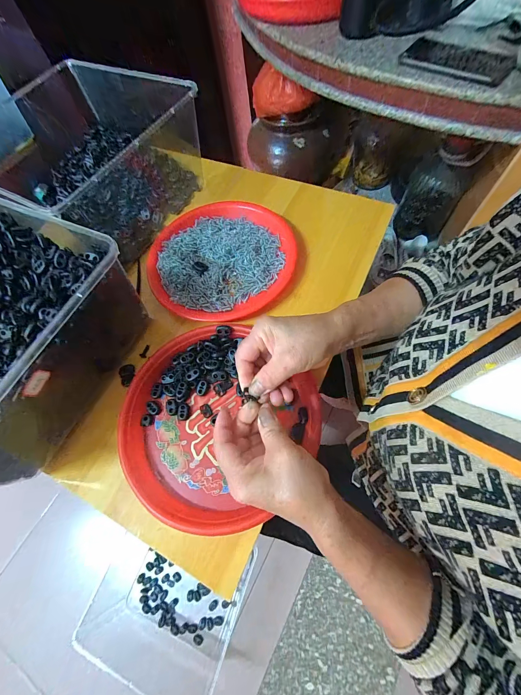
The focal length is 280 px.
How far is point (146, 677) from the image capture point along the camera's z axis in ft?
1.88

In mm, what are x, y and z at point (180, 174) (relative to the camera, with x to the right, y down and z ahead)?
(-148, -323, 518)

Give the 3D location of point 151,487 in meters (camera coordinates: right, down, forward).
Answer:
(-0.124, 0.160, 0.317)

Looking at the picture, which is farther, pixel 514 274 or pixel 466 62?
pixel 466 62

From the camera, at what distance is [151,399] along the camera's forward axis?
367 mm

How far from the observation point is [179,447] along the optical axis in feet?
1.13

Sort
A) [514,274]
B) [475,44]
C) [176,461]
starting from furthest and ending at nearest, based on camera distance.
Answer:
[475,44]
[176,461]
[514,274]

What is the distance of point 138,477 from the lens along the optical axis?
1.039 ft

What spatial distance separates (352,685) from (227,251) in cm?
94.8

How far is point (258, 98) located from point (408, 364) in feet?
3.30

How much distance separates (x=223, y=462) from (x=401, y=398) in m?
0.16

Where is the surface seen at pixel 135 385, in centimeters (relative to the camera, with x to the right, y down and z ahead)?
(-16.1, 4.9, 35.7)

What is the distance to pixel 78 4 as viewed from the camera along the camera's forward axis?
0.41 m

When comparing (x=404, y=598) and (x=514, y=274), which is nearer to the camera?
(x=514, y=274)

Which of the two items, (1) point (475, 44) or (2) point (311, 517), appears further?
(1) point (475, 44)

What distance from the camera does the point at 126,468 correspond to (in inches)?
12.42

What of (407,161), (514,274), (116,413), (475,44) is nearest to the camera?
(514,274)

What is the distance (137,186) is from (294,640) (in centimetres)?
103.4

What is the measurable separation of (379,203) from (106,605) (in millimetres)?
1056

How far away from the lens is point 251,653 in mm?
653

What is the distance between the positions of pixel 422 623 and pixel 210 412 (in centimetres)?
26.6

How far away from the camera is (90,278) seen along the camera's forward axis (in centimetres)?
27.6

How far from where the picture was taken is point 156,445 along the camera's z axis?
348 millimetres
